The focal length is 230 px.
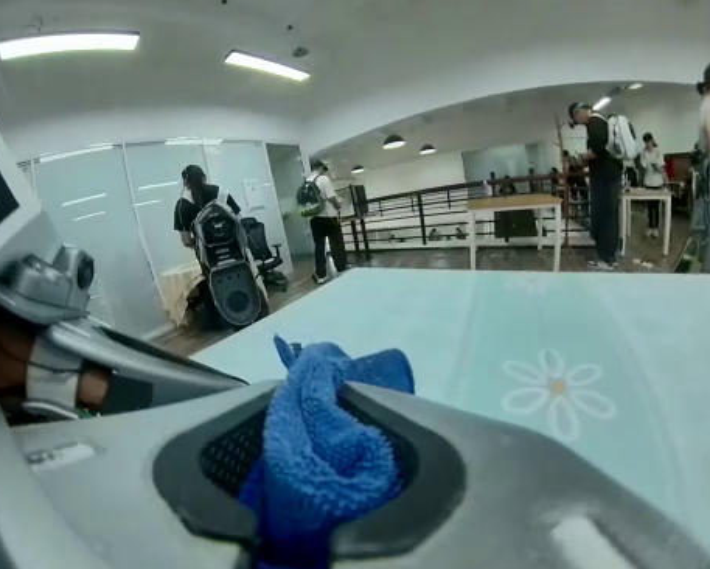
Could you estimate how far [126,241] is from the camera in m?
1.894

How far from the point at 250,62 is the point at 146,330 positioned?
3.348m

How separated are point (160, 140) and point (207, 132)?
27.96 inches

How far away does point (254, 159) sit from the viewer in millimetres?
3205

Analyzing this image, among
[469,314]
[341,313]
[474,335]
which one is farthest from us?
[341,313]

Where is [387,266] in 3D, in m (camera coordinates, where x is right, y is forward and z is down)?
(0.464, 3.344, -0.249)

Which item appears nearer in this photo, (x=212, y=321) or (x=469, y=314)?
(x=469, y=314)

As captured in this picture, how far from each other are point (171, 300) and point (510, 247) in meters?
4.268

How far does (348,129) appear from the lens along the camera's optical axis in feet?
11.949

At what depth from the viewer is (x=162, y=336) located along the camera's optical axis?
7.122ft

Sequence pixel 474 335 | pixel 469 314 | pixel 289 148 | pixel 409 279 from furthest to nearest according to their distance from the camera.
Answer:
pixel 289 148 > pixel 409 279 > pixel 469 314 > pixel 474 335

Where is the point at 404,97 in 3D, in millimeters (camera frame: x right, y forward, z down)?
(860, 2999, -2824)

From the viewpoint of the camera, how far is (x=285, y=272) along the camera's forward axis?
3824mm

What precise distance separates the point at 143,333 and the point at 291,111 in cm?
442.3

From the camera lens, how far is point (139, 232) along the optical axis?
2.003 metres

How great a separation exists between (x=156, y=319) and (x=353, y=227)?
330.3 centimetres

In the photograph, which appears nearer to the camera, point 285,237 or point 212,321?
point 212,321

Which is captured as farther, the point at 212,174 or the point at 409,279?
the point at 212,174

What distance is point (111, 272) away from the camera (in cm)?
177.5

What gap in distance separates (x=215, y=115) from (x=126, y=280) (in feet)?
8.668

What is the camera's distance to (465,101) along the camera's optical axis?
8.852 ft

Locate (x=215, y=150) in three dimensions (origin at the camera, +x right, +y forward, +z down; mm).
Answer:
(-1953, 2663, -1927)

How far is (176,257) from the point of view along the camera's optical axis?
2422 mm
